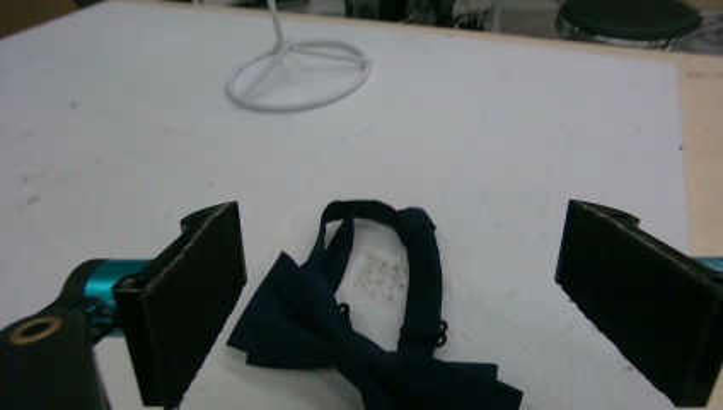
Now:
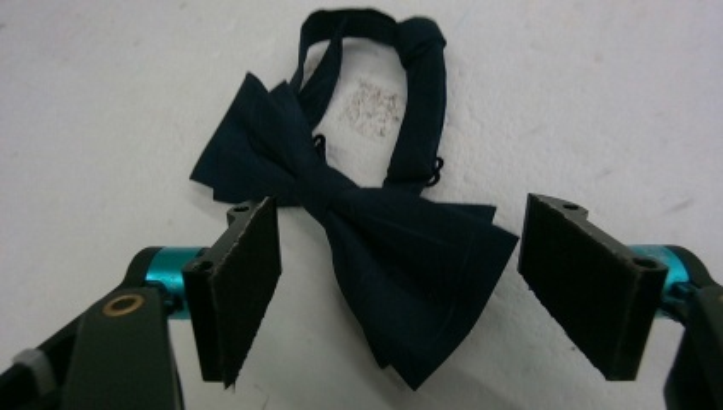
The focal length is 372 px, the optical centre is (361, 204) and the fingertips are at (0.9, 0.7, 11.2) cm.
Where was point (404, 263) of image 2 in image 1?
out of view
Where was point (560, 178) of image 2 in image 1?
[537, 334]
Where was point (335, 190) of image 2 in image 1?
[368, 356]
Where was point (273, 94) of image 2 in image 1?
[304, 270]
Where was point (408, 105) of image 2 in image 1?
[411, 275]
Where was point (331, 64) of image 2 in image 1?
[345, 241]
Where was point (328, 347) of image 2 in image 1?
out of view
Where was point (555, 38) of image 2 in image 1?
[511, 220]
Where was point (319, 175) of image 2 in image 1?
[352, 341]
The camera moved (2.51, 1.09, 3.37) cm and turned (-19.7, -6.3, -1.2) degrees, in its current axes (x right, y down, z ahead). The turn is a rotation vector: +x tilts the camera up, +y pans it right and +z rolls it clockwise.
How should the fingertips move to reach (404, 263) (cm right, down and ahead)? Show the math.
In image 1: out of view, so can't triangulate
Depth ≈ 9.9 cm
Right of the camera = (x − centre x) × depth / focal length = (404 − 361) × 9.9 / 372 = 1.1 cm
Down from the camera = (y − centre y) × depth / focal length = (263 − 204) × 9.9 / 372 = 1.6 cm
Offset = (right, down, depth) − fingertips = (1.1, 1.6, 9.9) − (0.9, 0.7, 11.2) = (0.2, 0.9, -1.3) cm
Between the fingers? yes
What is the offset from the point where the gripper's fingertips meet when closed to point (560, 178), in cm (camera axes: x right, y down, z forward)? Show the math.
In image 1: (537, 334)
Lens distortion: small
Corrected for the turn = (537, 334) rotated by (19.7, 6.3, 1.2) degrees = (576, 209)
Disparity in y = 209 − 178 = 31 px
Pixels from centre = 209 − 204 = 5 px
Depth = (focal length × move down − pixels from centre × move ahead) / disparity = (372 × 1.09 − 5 × 3.37) / 31 = (405.48 − 16.85) / 31 = 388.63 / 31 = 12.5 cm
Right of the camera = (x − centre x) × depth / focal length = (560 − 361) × 12.5 / 372 = 6.7 cm
Down from the camera = (y − centre y) × depth / focal length = (178 − 204) × 12.5 / 372 = -0.9 cm
Offset = (right, down, depth) − fingertips = (6.7, -0.9, 12.5) − (0.9, 0.7, 11.2) = (5.8, -1.6, 1.3) cm
Between the fingers? no
